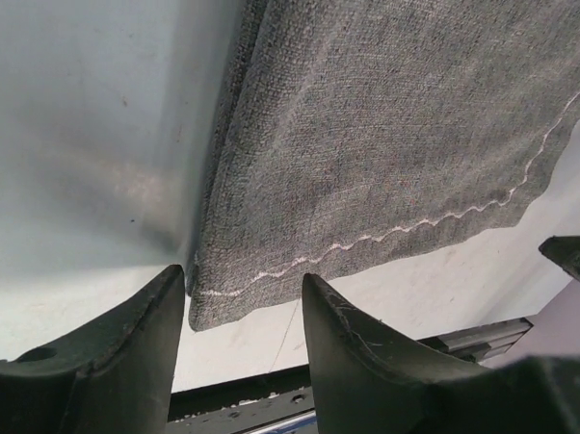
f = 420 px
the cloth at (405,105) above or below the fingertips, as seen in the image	Above.
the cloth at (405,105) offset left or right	Right: 0.06 metres.
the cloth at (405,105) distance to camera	0.16 metres.
